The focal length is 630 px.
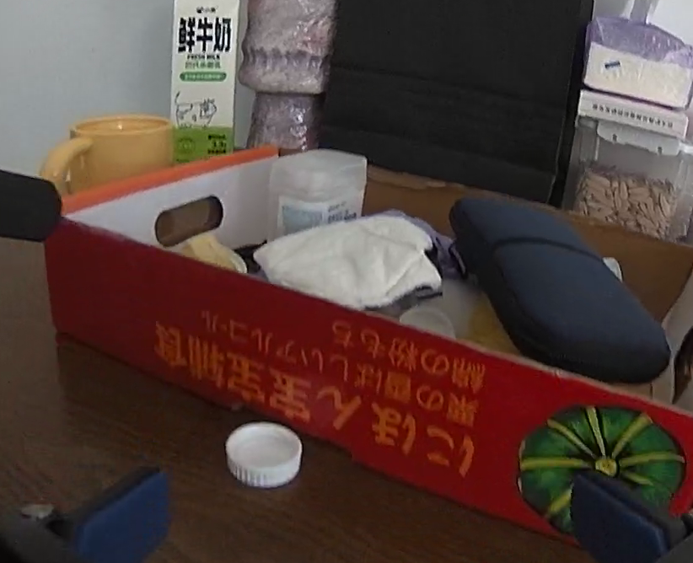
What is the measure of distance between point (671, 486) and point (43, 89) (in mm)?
1158

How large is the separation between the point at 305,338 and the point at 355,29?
48.6cm

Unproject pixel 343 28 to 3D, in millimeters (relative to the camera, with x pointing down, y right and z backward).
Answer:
(-272, -5, -634)

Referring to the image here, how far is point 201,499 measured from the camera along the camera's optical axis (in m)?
0.224

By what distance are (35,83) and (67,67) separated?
10.6cm

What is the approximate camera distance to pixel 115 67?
92.8cm

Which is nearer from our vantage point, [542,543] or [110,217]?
[542,543]

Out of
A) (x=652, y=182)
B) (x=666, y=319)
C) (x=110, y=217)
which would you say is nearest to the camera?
(x=110, y=217)

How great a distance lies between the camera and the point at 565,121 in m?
0.548

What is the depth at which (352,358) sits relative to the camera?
0.231 metres

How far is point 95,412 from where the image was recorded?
26.7 cm

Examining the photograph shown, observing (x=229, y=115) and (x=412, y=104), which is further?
(x=229, y=115)

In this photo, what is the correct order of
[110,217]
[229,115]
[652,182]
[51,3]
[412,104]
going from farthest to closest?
[51,3] → [229,115] → [412,104] → [652,182] → [110,217]

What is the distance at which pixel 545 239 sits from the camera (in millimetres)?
272

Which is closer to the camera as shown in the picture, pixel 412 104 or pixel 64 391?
pixel 64 391

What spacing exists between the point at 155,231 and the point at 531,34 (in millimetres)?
389

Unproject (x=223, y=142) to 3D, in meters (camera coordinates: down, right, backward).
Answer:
(-0.159, -0.140, -0.695)

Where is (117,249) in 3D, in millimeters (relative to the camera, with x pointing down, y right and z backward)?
(-16, -105, -276)

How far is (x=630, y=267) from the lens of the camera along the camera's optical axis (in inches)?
15.17

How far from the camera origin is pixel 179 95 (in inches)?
26.14

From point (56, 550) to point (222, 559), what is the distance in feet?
0.456

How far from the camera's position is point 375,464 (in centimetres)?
24.6

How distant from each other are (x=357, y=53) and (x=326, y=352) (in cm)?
48.2
